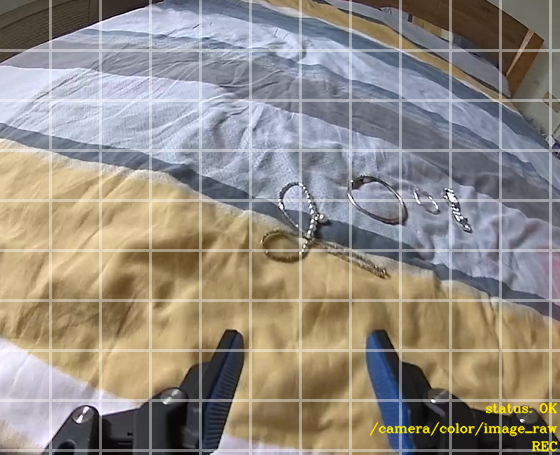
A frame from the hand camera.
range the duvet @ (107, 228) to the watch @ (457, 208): 389 millimetres
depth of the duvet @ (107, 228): 213 millimetres
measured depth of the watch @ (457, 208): 356 millimetres
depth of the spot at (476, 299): 257 millimetres
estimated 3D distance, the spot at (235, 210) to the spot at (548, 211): 575 millimetres
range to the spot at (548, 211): 434 millimetres
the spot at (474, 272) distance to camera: 281 millimetres
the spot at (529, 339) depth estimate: 236 millimetres
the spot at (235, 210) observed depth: 256 millimetres
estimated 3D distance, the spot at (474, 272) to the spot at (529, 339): 102 millimetres
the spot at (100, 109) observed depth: 320 millimetres
